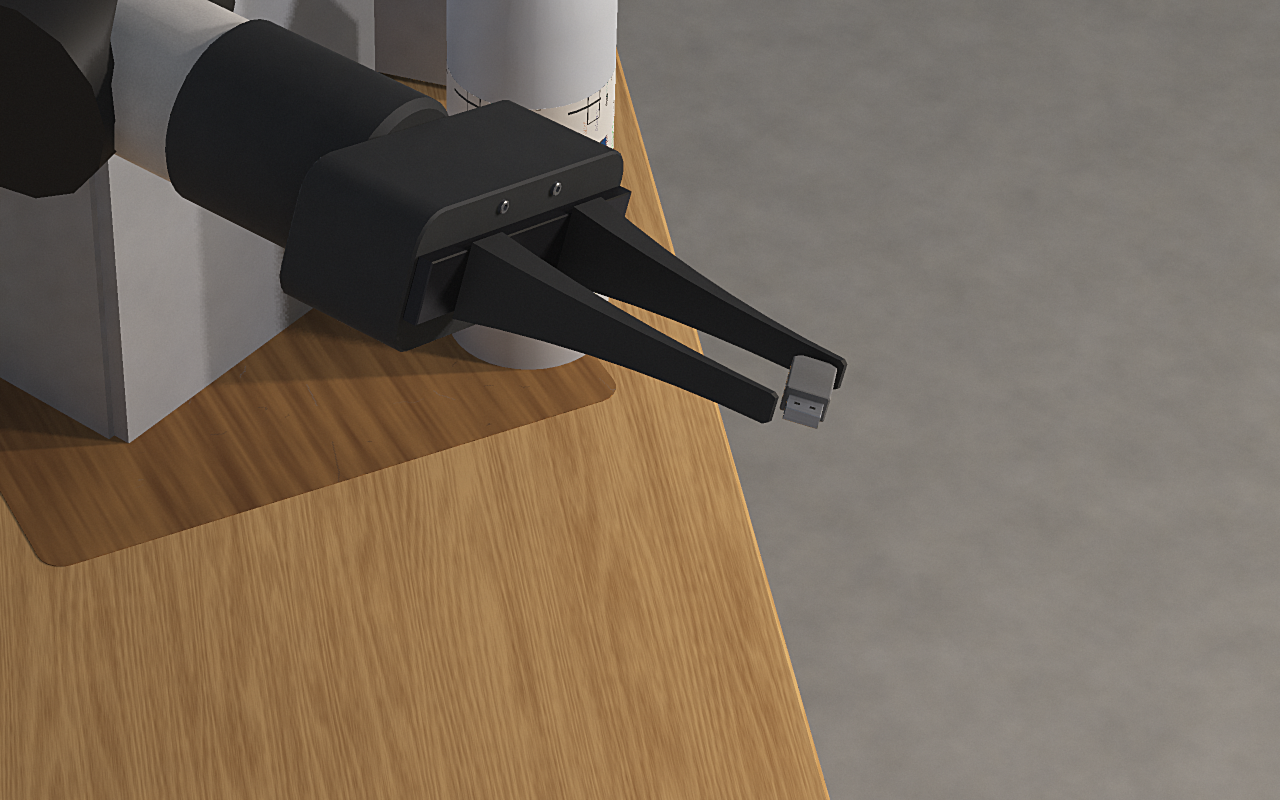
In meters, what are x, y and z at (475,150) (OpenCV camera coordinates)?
(-0.057, -0.086, 1.338)

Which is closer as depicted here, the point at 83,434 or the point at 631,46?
the point at 83,434

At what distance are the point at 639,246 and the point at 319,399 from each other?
0.48 metres

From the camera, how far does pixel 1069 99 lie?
3508mm

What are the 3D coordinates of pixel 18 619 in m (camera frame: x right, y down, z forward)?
(-0.268, 0.095, 1.676)

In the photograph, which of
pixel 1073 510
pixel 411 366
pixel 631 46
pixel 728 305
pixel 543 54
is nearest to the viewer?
pixel 728 305

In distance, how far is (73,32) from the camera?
135.9cm

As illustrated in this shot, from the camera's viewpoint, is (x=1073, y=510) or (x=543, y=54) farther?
(x=1073, y=510)

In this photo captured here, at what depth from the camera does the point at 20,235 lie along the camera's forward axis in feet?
5.67

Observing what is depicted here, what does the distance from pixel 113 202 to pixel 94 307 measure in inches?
2.46

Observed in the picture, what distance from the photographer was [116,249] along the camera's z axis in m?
1.69

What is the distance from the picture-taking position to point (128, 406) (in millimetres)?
1753

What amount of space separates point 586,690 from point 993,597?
54.40 inches

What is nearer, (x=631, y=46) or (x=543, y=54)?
(x=543, y=54)

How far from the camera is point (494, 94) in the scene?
171.6 centimetres

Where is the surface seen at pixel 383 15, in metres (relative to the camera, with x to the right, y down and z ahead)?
(-0.130, -0.194, 1.963)

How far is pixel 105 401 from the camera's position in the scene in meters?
1.75

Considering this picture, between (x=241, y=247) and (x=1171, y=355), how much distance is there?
159.0 cm

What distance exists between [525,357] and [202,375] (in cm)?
15.0

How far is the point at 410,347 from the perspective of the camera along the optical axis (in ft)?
4.27

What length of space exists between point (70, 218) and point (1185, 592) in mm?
1497

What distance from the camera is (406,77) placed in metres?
1.98

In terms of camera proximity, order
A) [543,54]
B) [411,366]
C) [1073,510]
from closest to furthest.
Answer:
1. [543,54]
2. [411,366]
3. [1073,510]
